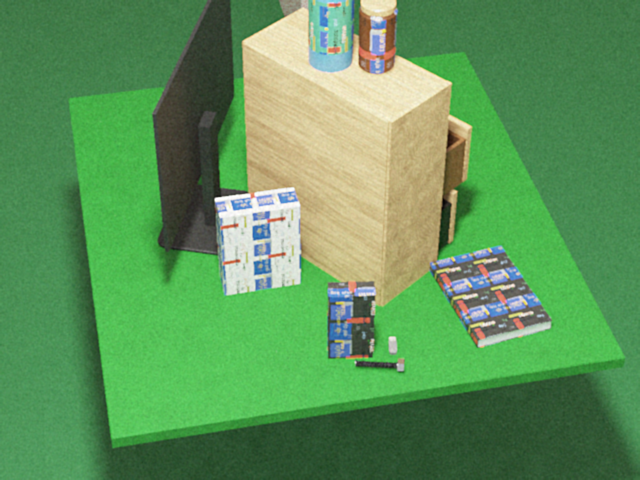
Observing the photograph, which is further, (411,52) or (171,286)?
(411,52)

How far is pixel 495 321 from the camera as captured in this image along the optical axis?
2736mm

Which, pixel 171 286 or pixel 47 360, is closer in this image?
pixel 171 286

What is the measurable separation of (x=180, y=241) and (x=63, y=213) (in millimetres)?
1151

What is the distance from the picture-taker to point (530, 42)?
468.7cm

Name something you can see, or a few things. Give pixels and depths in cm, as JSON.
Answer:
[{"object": "jar", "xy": [377, 35], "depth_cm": 254.3}, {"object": "book", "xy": [490, 296], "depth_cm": 279.1}]

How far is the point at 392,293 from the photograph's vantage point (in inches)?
110.50

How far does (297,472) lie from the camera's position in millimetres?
3269

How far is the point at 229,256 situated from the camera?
275.5 cm

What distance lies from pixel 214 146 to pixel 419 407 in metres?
0.966

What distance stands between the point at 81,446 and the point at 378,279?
100.1cm

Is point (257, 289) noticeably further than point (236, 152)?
No

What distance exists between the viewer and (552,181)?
13.493ft

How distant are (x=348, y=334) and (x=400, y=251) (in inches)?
8.64

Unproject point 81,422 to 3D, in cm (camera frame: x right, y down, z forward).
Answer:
(-59.5, 45.6, 338.5)

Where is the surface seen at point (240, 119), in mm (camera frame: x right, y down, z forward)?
(-193, -292, 3287)

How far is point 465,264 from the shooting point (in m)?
2.864

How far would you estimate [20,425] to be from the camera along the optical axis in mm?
3376
